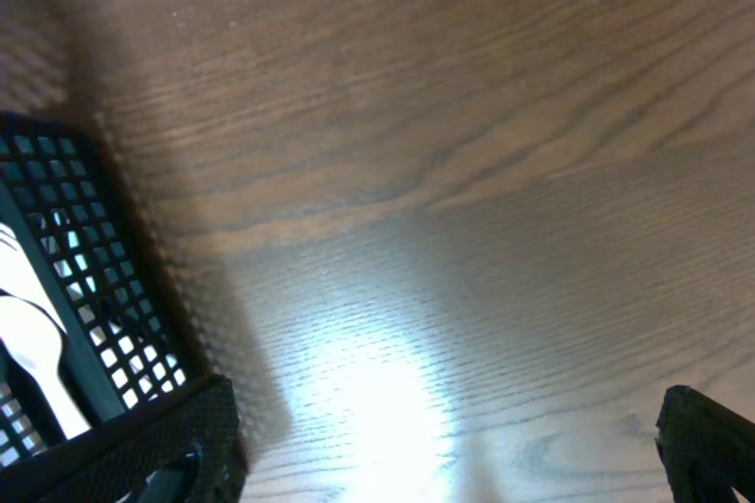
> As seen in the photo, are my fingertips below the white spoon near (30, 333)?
Yes.
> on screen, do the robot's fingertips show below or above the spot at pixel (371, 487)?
Above.
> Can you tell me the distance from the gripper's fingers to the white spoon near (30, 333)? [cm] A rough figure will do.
Roughly 33 centimetres.
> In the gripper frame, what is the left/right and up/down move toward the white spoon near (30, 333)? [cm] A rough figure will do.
Left 26 centimetres, down 10 centimetres.
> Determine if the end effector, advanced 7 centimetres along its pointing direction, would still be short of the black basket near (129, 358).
Yes.
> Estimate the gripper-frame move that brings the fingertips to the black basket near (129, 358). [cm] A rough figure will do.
Left 17 centimetres, down 9 centimetres, forward 13 centimetres.
